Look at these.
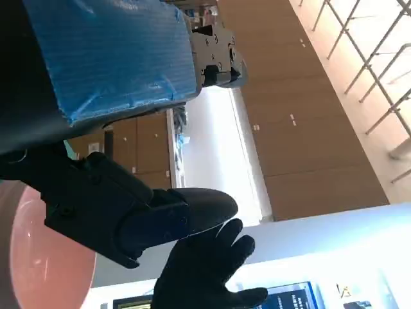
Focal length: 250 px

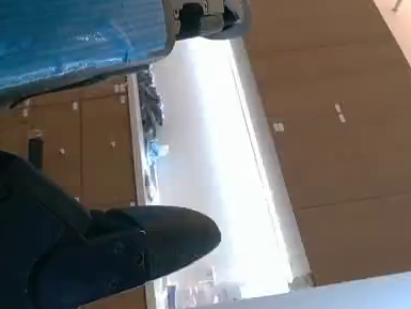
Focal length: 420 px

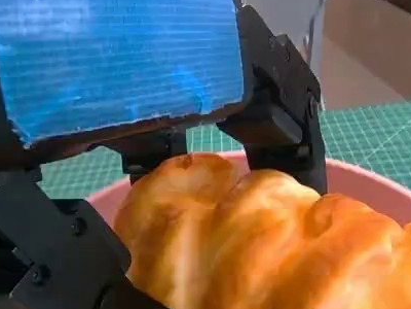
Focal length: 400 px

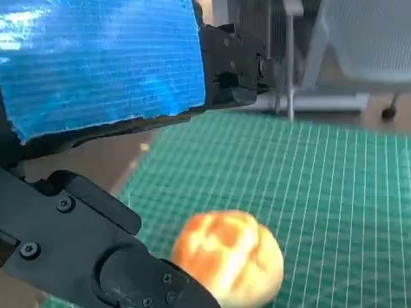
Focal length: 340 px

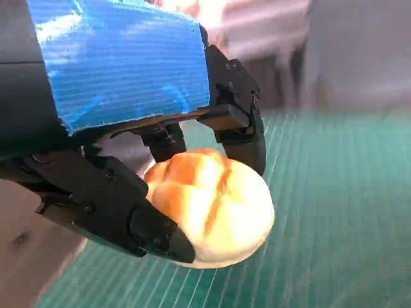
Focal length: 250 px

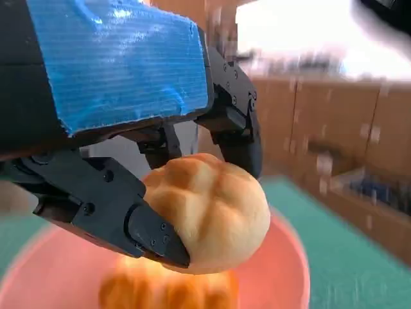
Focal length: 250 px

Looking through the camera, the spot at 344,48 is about one hundred seventy-nine centimetres away.
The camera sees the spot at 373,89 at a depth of one hundred thirty-four centimetres.
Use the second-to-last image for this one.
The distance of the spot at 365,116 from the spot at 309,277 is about twenty centimetres.
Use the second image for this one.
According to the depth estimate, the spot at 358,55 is two hundred fourteen centimetres from the camera.
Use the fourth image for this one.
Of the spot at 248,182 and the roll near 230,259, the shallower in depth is the roll near 230,259.
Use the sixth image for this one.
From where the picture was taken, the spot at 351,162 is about one hundred forty-eight centimetres away.
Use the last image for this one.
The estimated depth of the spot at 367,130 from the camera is one hundred thirty-nine centimetres.
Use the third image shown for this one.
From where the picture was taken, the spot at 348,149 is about thirty-seven centimetres away.
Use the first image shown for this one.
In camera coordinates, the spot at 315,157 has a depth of one hundred seventy-eight centimetres.
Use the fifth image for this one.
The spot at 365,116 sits twenty-eight centimetres from the camera.
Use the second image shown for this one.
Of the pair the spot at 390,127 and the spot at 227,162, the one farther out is the spot at 227,162.
